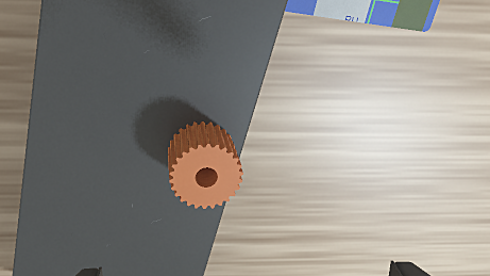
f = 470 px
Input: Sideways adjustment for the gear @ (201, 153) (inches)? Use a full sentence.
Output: The left/right displacement of the gear @ (201, 153) relative to the tool tip is 0.5 inches left.
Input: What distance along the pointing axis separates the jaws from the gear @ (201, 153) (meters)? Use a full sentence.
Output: The gripper's remaining advance to be level with the gear @ (201, 153) is 0.054 meters.
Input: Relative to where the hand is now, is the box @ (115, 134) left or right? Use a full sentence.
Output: The side of the gripper that the box @ (115, 134) is on is the left.
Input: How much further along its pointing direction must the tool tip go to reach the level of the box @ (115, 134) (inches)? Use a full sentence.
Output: For the fingertips to be even with the box @ (115, 134), the arm must advance 2.8 inches.
